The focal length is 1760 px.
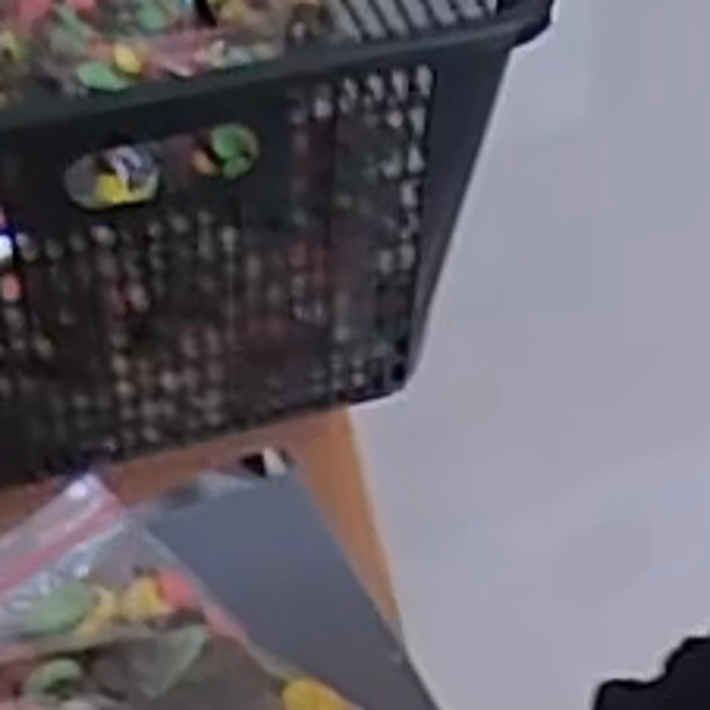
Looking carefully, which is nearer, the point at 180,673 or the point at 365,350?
the point at 180,673

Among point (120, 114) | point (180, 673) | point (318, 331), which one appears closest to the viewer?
point (180, 673)

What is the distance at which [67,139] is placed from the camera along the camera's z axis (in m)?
0.841

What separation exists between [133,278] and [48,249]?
0.188ft

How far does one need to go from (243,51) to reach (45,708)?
76.4 centimetres

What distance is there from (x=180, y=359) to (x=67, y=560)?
55.0 cm

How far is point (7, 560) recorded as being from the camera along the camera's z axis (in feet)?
1.687

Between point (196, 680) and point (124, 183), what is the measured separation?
0.754 metres

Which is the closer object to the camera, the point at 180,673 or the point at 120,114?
the point at 180,673

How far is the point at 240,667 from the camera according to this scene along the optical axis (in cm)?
47.1

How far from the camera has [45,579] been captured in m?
0.515

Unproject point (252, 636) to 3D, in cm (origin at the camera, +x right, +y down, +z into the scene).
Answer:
(-2.8, 7.7, 48.2)

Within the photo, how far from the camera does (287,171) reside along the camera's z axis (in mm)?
1067

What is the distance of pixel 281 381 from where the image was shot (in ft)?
3.603

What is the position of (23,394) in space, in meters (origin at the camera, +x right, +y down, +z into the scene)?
(-0.195, 0.024, 1.054)

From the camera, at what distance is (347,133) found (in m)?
1.037

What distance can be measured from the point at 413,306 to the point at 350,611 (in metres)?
0.575

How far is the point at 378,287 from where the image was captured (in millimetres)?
1058

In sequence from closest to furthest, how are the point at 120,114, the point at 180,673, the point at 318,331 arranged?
the point at 180,673
the point at 120,114
the point at 318,331

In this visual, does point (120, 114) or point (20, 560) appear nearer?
point (20, 560)

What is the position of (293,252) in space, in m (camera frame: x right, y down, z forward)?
(-0.035, -0.058, 1.021)

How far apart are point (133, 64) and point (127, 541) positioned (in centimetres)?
69.8

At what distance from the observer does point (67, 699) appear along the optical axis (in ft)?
1.531
